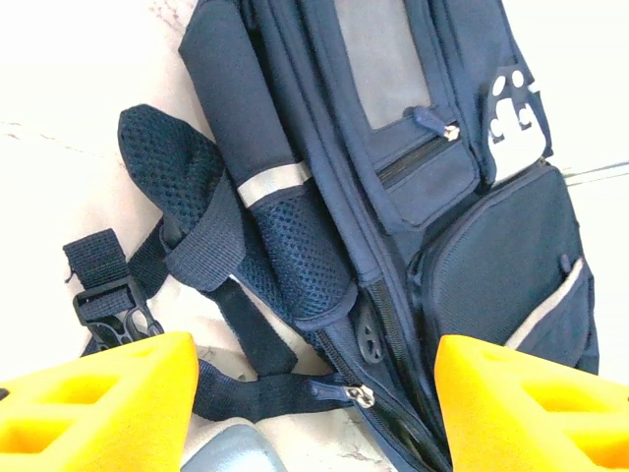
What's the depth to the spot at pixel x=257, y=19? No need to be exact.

19 centimeters

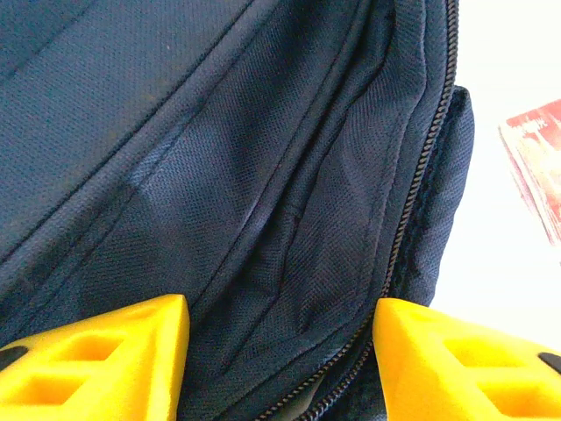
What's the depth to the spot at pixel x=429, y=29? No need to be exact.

10 centimeters

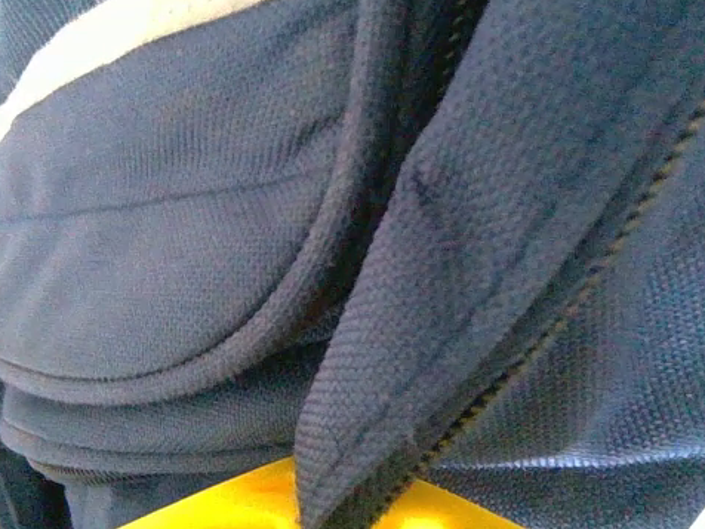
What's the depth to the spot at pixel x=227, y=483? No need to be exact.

8 centimeters

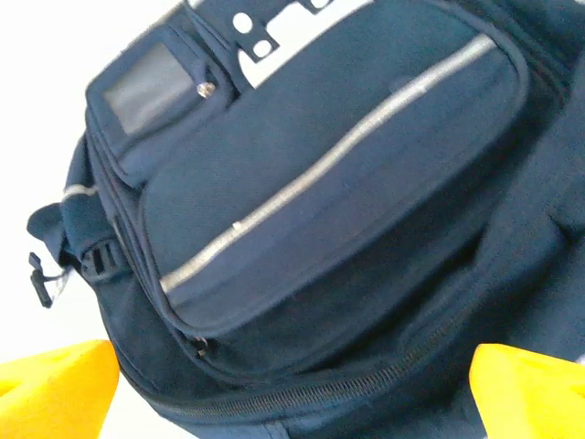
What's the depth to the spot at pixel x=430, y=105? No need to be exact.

18 centimeters

